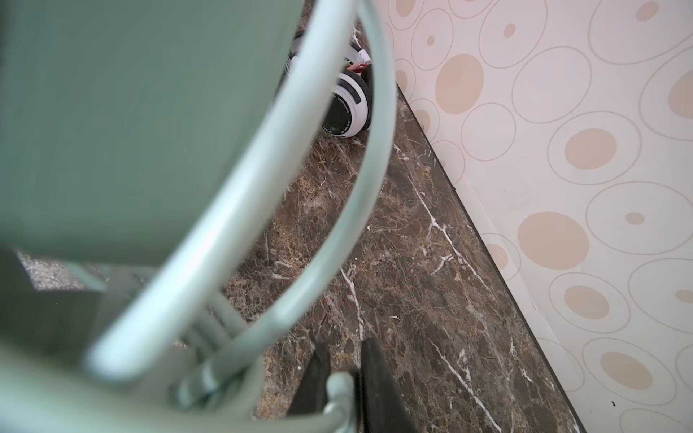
[INFO] fingertip approach distance the white headphones located at column 347, row 119: 13 in.
[INFO] Fingers up or down in cam image for the white headphones located at column 347, row 119: Up.
